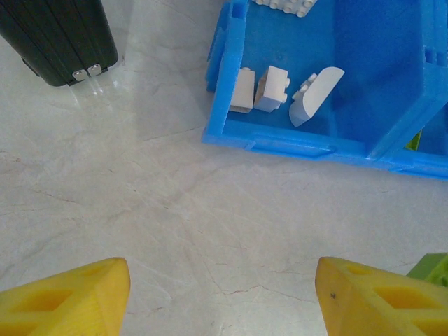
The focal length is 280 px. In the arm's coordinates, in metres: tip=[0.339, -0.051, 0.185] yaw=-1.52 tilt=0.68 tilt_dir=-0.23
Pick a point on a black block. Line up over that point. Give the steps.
Black block: pixel (63, 34)
Spot straight below the gripper: (182, 241)
Offset right in the picture ≈ -0.088 m
Offset up in the picture ≈ 0.139 m
Picture right, in the arm's axes = (cos(yaw), sin(yaw)) = (cos(-1.52), sin(-1.52)) = (0.051, -0.999)
Picture up, in the arm's axes = (-sin(yaw), cos(yaw)) = (0.999, 0.051)
Move = offset right · picture right + offset up · picture up = -0.088 · (0.051, -0.999) + 0.139 · (0.999, 0.051) = (0.134, 0.095) m
Goal = tip + move = (0.339, -0.051) + (0.134, 0.095) = (0.473, 0.044) m
Distance to move = √(0.134² + 0.095²) = 0.164 m
Lined up before moving (within 0.02 m)? 0.164 ≥ 0.02, so no
